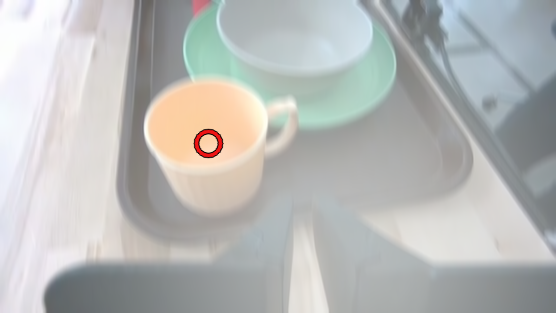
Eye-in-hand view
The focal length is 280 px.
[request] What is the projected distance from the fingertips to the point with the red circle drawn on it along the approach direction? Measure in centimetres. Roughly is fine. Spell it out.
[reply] Fifteen centimetres
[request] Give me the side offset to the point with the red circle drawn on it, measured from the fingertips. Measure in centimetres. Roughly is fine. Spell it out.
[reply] Eight centimetres left
